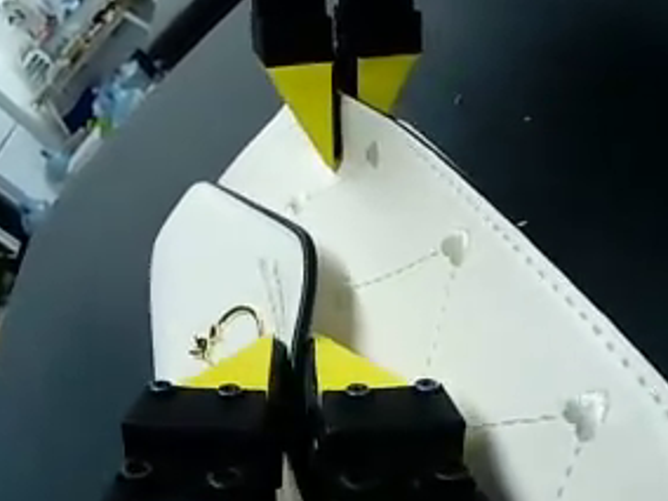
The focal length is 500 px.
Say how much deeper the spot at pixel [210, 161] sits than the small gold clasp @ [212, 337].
0.200 m.
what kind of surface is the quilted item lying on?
a dark, smooth tabletop
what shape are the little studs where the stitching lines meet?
they look heart-shaped.
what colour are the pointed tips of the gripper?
the pointed tips are yellow.
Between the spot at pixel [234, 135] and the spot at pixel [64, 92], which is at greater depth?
The spot at pixel [64, 92].
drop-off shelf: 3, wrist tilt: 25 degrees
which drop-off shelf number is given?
the drop-off shelf is number 3.
